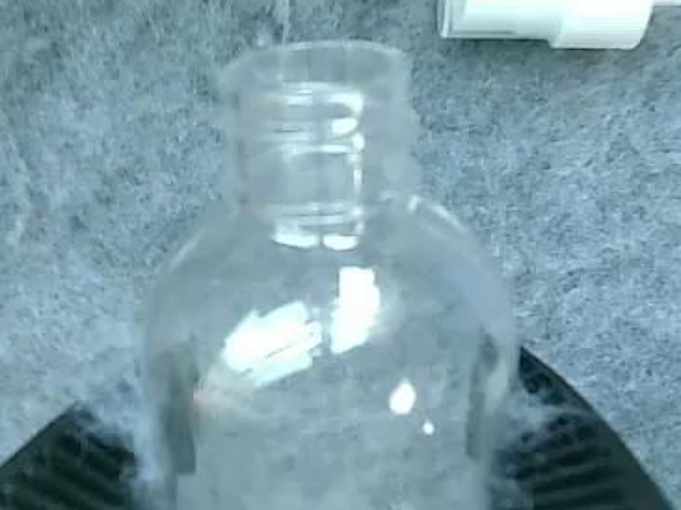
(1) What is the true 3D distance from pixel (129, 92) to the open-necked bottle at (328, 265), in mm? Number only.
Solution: 105
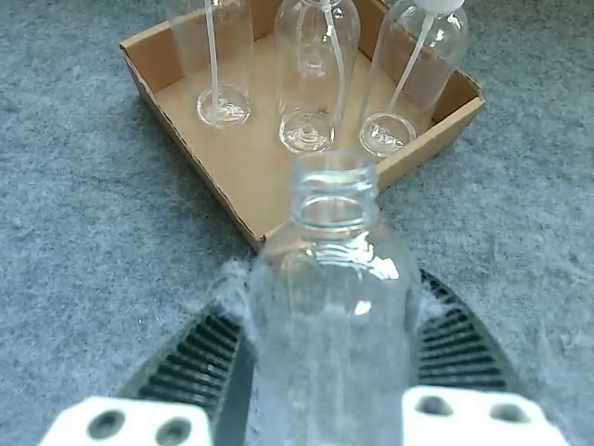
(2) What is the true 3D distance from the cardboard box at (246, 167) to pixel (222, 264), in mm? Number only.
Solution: 64
